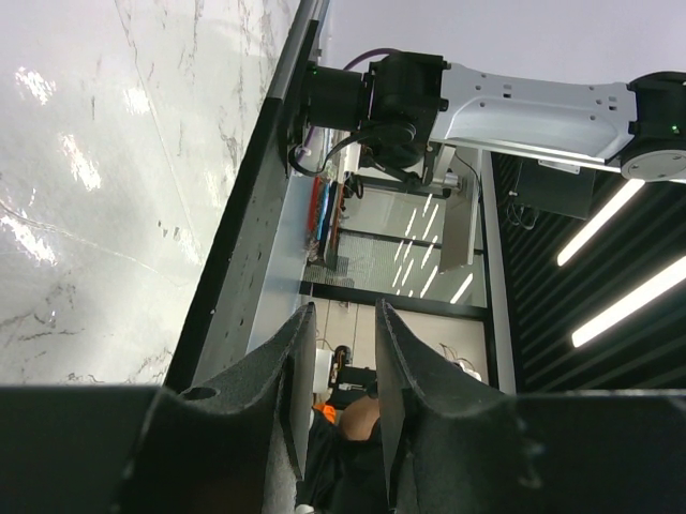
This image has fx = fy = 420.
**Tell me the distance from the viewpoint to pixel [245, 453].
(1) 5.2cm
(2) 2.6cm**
1

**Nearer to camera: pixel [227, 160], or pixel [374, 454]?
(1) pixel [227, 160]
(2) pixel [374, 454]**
1

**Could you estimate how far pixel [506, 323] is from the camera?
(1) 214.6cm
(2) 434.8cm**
2

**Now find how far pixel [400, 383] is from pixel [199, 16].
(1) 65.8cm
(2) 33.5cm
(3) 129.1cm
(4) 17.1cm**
4

